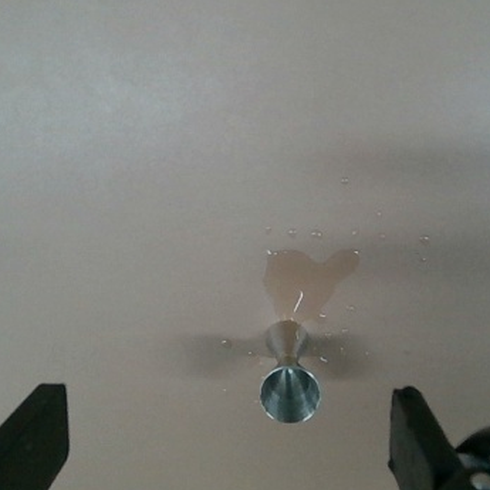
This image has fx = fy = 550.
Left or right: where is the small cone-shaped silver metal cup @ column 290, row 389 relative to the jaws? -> right
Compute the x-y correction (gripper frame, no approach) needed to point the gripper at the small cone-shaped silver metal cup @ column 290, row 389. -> 3.1 cm to the right / 10.7 cm down
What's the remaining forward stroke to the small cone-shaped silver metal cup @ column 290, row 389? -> 26.8 cm
